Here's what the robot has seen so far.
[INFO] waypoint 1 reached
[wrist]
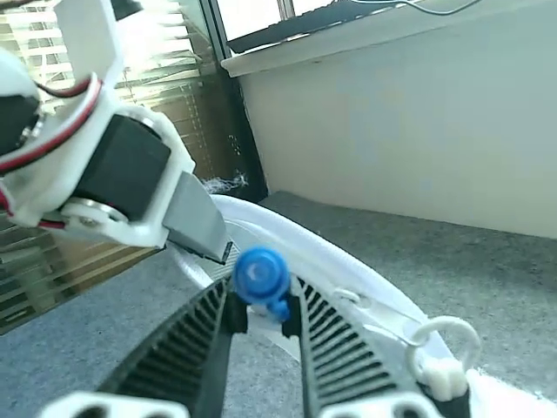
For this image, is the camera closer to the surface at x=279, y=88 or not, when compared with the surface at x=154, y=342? nope
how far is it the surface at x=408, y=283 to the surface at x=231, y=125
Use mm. 486 millimetres
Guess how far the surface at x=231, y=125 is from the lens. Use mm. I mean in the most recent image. 766 millimetres
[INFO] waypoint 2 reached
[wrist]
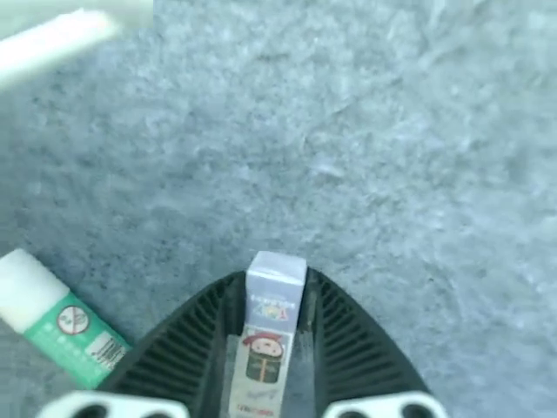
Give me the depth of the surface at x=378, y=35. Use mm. 103 millimetres
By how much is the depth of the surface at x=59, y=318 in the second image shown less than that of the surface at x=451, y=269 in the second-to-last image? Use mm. 300 millimetres
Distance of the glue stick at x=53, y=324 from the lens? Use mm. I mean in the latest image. 126 millimetres
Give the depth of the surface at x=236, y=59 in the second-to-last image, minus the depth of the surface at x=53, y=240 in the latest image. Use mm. 537 millimetres
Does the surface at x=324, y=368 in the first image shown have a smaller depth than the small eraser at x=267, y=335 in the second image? yep
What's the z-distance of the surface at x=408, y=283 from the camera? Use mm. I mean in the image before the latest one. 421 millimetres
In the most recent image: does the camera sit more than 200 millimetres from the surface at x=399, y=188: nope
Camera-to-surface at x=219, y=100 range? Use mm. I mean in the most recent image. 113 millimetres
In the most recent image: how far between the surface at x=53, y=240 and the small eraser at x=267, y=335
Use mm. 80 millimetres
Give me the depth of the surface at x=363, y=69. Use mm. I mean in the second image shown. 106 millimetres
